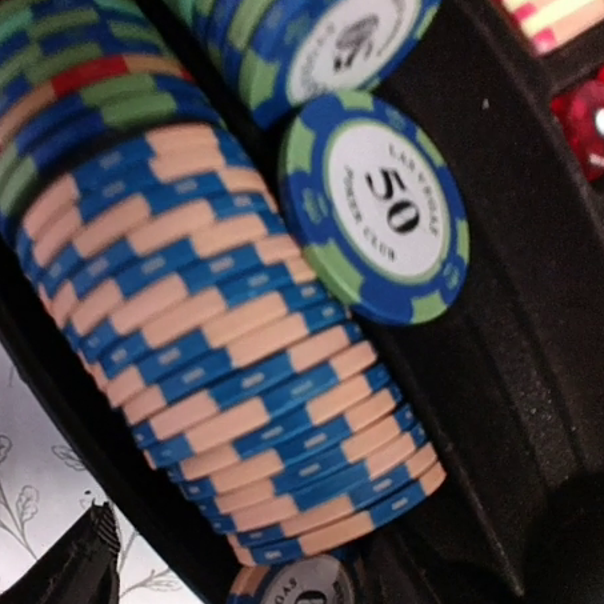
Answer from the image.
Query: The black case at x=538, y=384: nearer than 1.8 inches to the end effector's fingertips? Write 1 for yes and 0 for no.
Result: 0
